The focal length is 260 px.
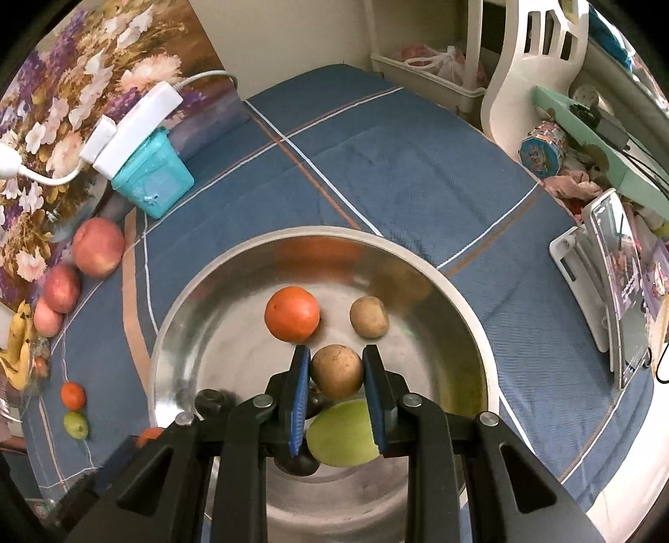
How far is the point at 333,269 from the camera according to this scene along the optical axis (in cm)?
17.6

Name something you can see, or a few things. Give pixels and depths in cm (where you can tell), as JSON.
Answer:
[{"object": "small brown round fruit", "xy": [337, 371], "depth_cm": 10.5}, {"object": "white chair", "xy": [531, 54]}, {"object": "bowl", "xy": [464, 309], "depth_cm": 13.2}, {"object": "green fruit", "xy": [345, 435], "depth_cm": 11.7}]

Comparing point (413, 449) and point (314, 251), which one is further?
point (314, 251)

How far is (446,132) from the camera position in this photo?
0.226 m

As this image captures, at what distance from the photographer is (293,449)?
67 mm

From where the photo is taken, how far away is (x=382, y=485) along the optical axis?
131 mm

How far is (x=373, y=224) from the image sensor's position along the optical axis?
0.197 meters

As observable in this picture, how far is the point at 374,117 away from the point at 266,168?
13.8cm

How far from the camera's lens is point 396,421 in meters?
0.072

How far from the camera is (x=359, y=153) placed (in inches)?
9.01

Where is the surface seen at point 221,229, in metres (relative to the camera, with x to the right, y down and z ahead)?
(-0.104, -0.052, 0.219)

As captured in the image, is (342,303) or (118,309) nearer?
(342,303)

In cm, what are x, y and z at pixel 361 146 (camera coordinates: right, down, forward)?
(2.9, -14.2, 23.2)

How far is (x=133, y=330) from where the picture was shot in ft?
0.647

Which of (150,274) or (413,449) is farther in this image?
(150,274)

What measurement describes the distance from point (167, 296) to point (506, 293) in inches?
11.23

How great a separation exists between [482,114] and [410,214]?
17.8 centimetres

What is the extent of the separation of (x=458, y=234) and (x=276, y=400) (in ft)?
0.575
